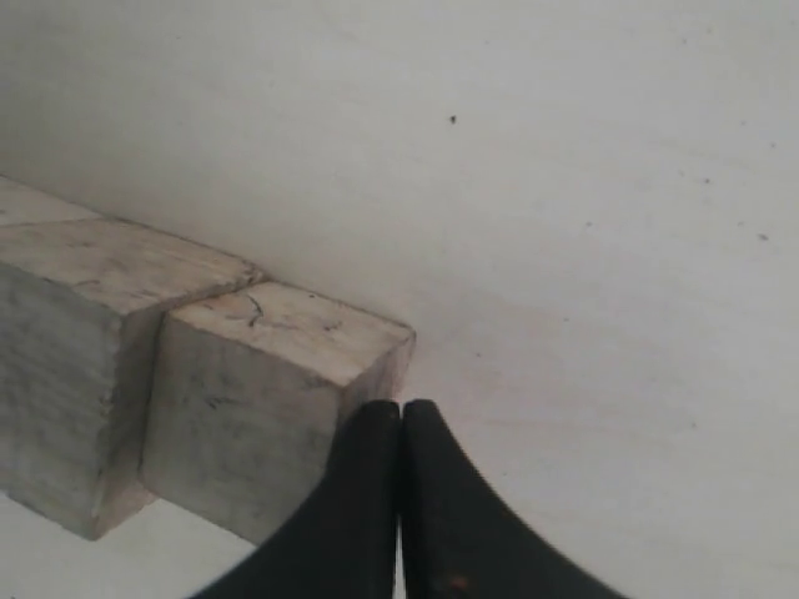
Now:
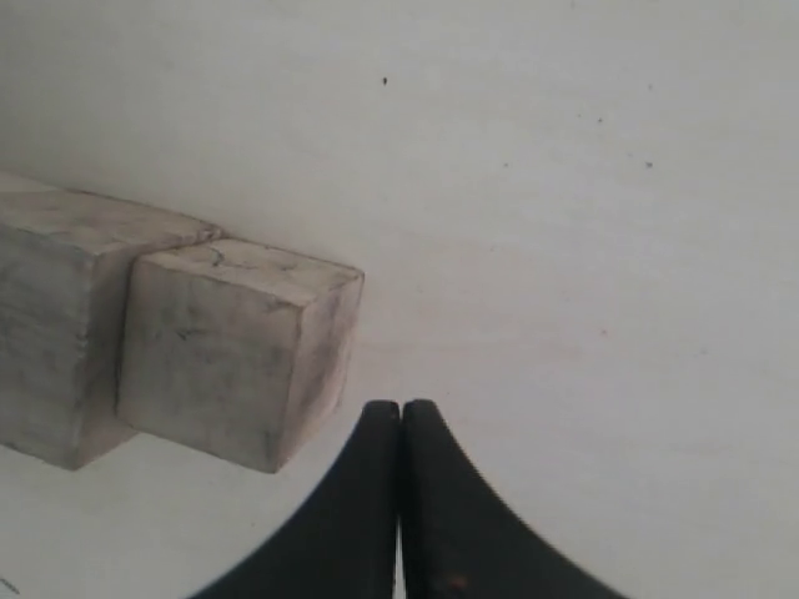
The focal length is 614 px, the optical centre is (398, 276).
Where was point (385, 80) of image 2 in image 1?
[453, 119]
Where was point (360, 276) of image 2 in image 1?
[411, 336]
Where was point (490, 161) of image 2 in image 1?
[567, 219]
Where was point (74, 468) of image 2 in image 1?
[93, 538]
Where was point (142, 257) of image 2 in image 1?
[174, 313]
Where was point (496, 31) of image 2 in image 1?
[584, 72]
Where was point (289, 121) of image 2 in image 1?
[343, 159]
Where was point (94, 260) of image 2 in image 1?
[121, 320]
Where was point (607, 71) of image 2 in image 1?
[717, 125]
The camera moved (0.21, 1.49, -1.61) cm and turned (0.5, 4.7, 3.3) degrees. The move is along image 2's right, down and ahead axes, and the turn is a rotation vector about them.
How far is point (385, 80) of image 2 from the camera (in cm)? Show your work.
In image 1: (453, 119)
Lens distortion: small
With the camera's turn undone = (453, 119) rotated by (-0.5, -4.7, -3.3) degrees = (394, 124)
Parallax in y = 124 - 80 = 44 px
Pixels from centre = 124 - 276 = -152 px
Depth = (focal length * move down - pixels from centre * move ahead) / parallax = (614 * 1.49 - (-152) * (-1.61)) / 44 = (914.86 - 244.72) / 44 = 670.14 / 44 = 15.2 cm
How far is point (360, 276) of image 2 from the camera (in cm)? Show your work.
In image 1: (411, 336)
Lens distortion: small
With the camera's turn undone = (411, 336) rotated by (-0.5, -4.7, -3.3) degrees = (364, 342)
Parallax in y = 342 - 276 = 66 px
Pixels from centre = 342 - 276 = 66 px
Depth = (focal length * move down - pixels from centre * move ahead) / parallax = (614 * 1.49 - 66 * (-1.61)) / 66 = (914.86 - (-106.26)) / 66 = 1021.12 / 66 = 15.5 cm
